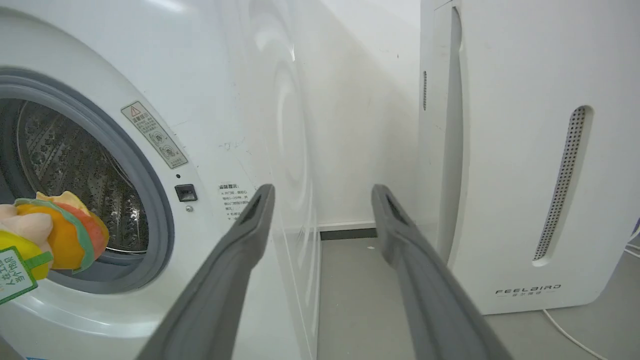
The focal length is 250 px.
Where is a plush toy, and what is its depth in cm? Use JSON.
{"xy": [50, 224], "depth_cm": 26.7}
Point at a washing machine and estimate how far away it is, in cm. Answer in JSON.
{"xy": [152, 106], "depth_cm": 24.4}
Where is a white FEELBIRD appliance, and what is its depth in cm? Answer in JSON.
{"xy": [530, 173], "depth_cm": 41.2}
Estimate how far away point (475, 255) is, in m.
0.493
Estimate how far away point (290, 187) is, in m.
0.436
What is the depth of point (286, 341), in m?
0.382
